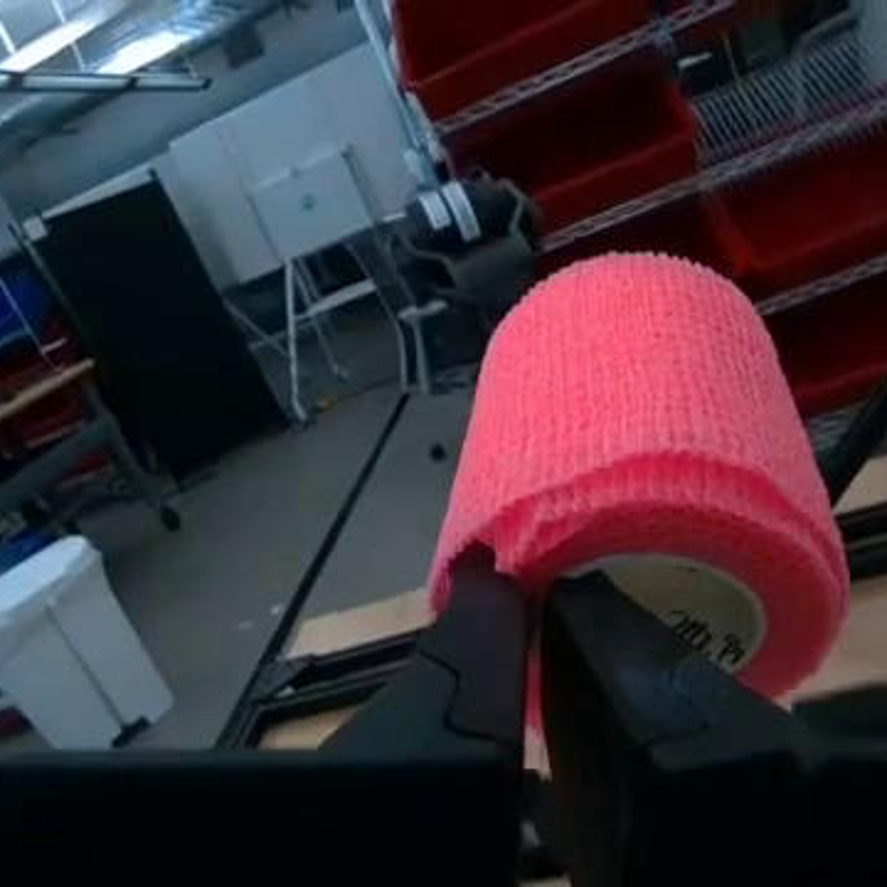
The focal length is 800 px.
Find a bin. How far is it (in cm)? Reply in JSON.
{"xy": [38, 629], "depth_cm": 223.4}
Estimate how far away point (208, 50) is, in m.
5.138
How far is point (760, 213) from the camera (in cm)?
190.6
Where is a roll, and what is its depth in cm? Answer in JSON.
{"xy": [639, 479], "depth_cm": 9.5}
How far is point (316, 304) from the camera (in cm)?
523.2
